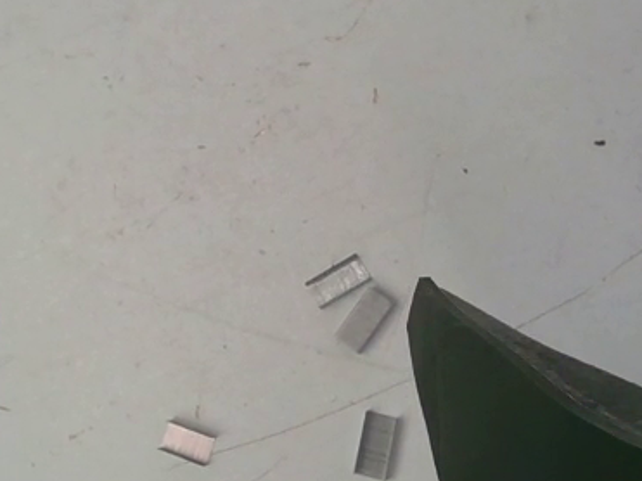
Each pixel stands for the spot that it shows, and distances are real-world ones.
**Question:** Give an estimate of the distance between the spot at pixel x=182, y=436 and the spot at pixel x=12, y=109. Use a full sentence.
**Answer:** The estimated distance from the spot at pixel x=12, y=109 to the spot at pixel x=182, y=436 is 0.188 metres.

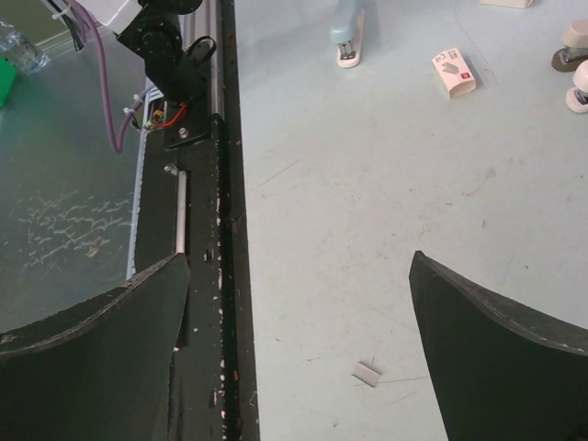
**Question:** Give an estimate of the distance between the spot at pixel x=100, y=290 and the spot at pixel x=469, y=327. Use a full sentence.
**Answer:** The estimated distance from the spot at pixel x=469, y=327 to the spot at pixel x=100, y=290 is 0.489 metres.

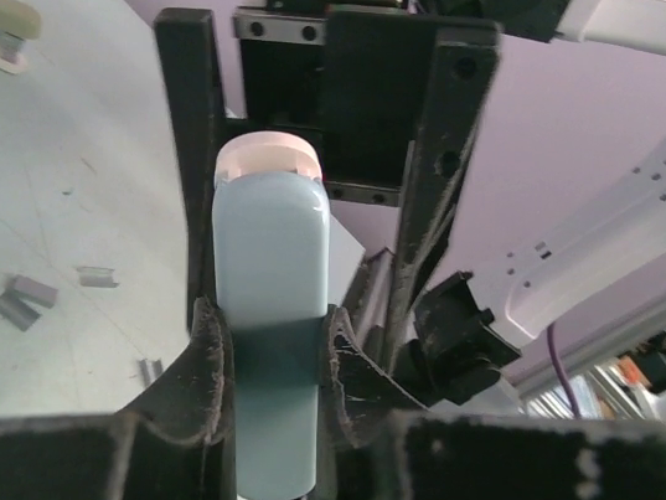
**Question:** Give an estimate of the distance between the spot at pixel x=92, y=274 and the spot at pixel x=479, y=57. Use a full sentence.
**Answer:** The estimated distance from the spot at pixel x=479, y=57 to the spot at pixel x=92, y=274 is 0.302 metres.

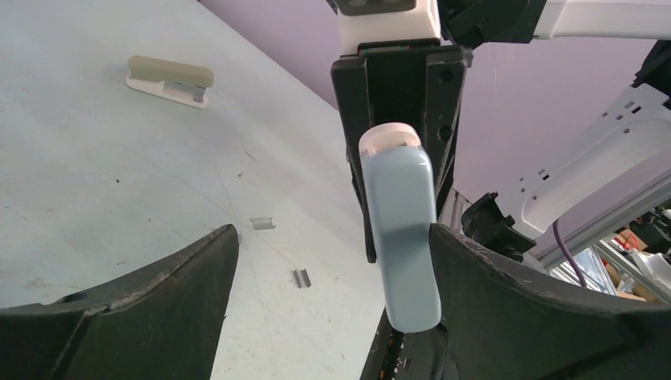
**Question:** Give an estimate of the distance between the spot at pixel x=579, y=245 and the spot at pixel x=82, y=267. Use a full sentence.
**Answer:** The estimated distance from the spot at pixel x=82, y=267 to the spot at pixel x=579, y=245 is 0.845 metres.

